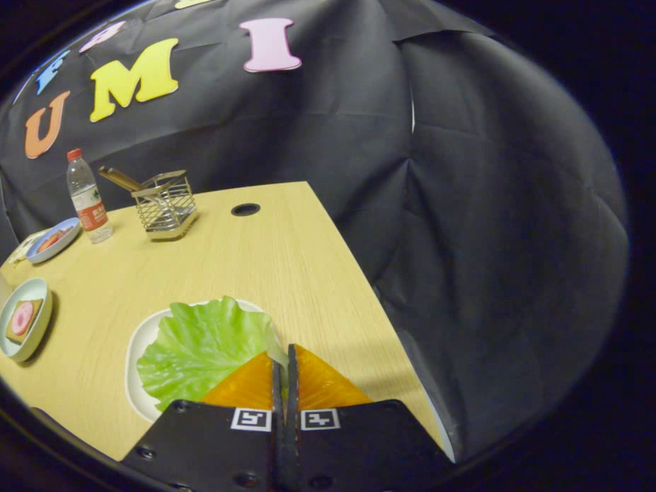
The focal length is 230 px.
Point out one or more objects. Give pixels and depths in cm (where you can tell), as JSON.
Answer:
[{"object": "wire toaster rack", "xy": [164, 205]}, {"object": "white tray", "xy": [134, 353], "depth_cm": 12.0}, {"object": "water bottle", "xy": [85, 198]}, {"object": "large green lettuce leaf", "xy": [205, 344], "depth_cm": 13.4}, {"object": "pale round plate", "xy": [42, 323]}, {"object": "blue plate", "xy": [55, 240]}]

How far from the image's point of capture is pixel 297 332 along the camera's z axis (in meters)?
0.19

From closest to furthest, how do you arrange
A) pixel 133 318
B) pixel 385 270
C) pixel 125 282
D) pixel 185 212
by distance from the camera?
pixel 133 318 < pixel 125 282 < pixel 185 212 < pixel 385 270

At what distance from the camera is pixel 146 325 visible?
15.0 centimetres

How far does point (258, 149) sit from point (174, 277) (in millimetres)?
530

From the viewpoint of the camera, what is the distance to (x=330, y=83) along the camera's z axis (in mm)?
524

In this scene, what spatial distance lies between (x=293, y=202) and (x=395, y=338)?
375 millimetres

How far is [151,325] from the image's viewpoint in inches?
6.00

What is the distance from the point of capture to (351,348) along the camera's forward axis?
17.5 cm

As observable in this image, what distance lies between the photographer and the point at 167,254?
286 millimetres

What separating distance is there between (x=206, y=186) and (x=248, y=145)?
198mm

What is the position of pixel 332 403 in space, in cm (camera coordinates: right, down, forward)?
(0.6, 7.7, 7.5)

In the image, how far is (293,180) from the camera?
691 mm

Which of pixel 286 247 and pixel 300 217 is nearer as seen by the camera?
pixel 286 247

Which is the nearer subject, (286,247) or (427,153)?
(286,247)

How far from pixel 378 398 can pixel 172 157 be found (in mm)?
781

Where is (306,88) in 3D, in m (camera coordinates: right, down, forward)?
(-0.036, -0.543, 0.525)

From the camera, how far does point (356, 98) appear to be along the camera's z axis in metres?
0.56
